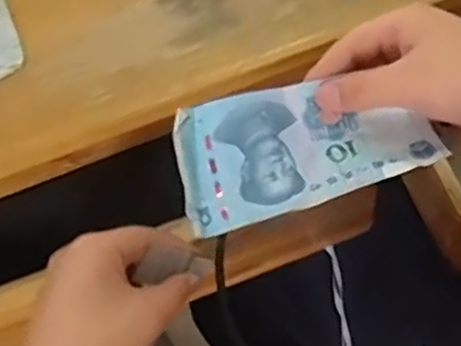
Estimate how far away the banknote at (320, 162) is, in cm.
34.1
